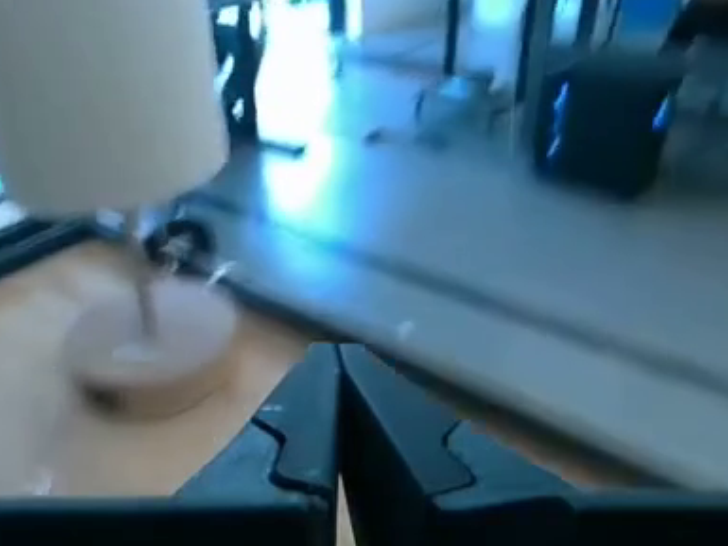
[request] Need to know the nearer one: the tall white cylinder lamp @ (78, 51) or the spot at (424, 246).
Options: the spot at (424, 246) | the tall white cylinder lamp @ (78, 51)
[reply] the tall white cylinder lamp @ (78, 51)
